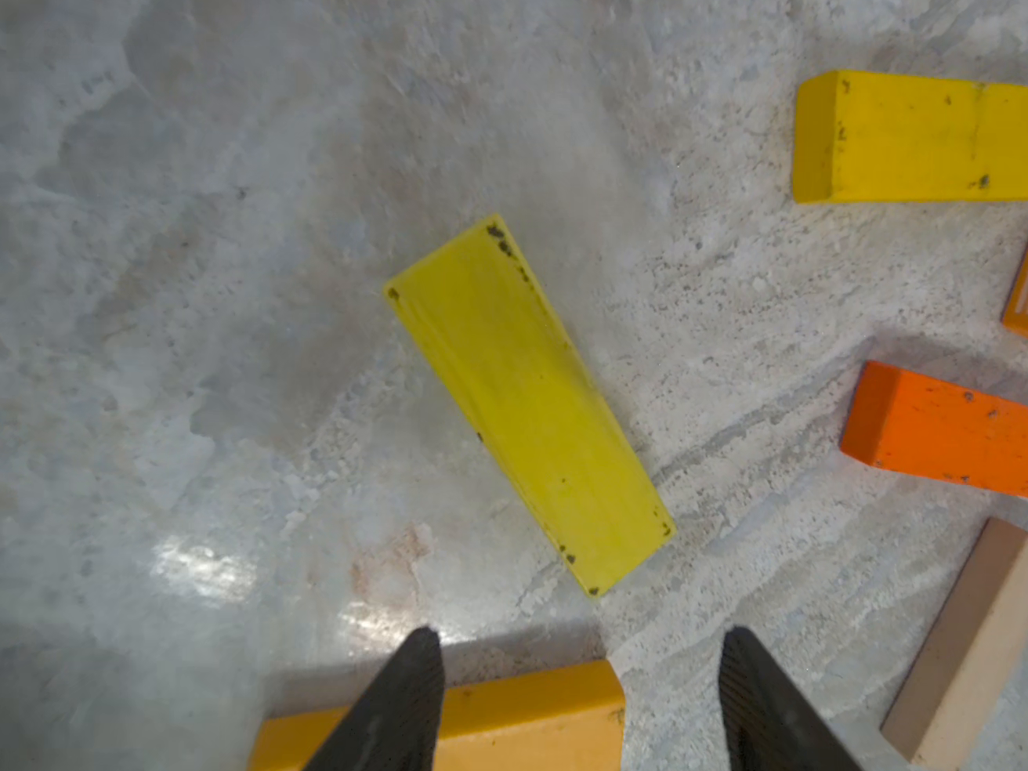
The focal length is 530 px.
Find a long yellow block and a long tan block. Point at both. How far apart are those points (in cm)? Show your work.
Long yellow block: at (530, 734), depth ≈ 13.5 cm
Long tan block: at (1011, 573), depth ≈ 18.5 cm
Gap in the image plane ≈ 16.5 cm
Depth gap = 18.5 - 13.5 = 5.0 cm
Distance = √(gap in the image plane² + depth gap²) = √(16.5² + 5.0²) = 17.2 cm
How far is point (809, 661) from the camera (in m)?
0.181
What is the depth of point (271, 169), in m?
0.109
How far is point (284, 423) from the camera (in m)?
0.118
